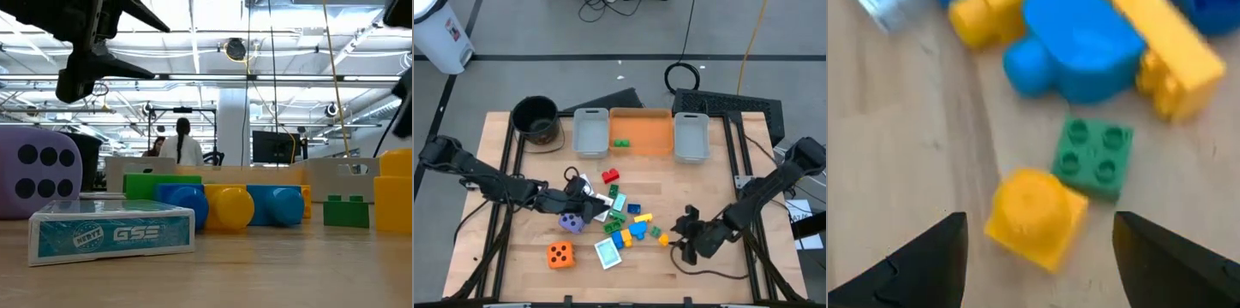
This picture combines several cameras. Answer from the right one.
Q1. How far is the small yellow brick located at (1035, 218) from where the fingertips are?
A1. ~15mm.

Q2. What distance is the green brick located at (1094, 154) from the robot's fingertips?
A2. ~68mm.

